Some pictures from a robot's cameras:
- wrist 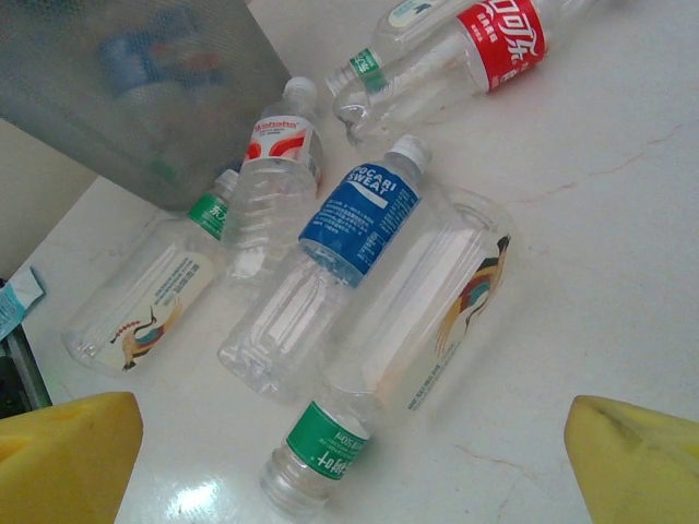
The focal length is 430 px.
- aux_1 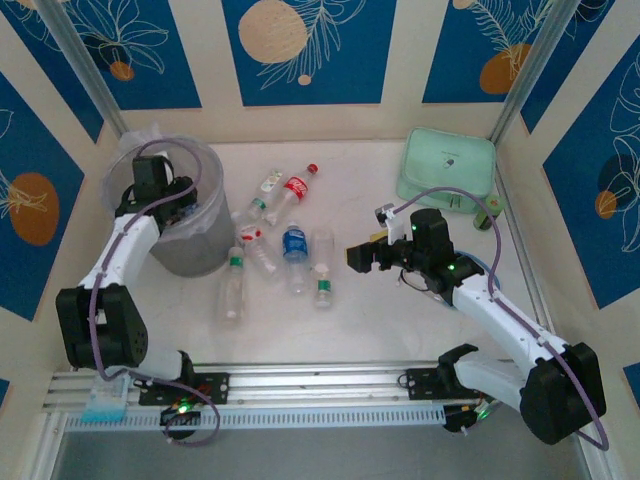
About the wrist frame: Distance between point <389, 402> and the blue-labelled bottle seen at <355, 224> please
11.1 cm.
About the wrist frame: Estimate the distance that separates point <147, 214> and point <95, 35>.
24.7 cm.
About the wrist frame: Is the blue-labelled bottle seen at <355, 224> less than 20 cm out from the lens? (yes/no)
No.
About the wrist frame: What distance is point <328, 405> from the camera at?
23.3 cm.
